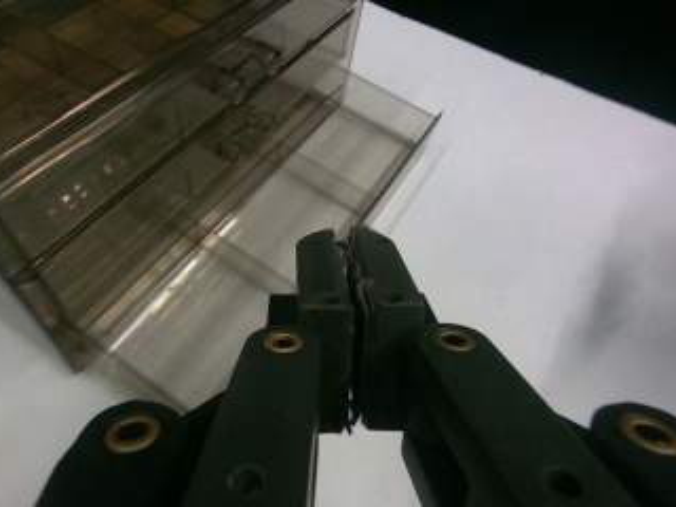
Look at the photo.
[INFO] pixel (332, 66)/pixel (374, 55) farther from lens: pixel (374, 55)
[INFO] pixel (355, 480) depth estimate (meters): 0.183
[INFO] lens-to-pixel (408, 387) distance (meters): 0.080
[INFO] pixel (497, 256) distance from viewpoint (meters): 0.263
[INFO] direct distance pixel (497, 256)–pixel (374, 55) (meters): 0.190
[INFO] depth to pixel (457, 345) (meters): 0.076
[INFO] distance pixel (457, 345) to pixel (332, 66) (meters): 0.228
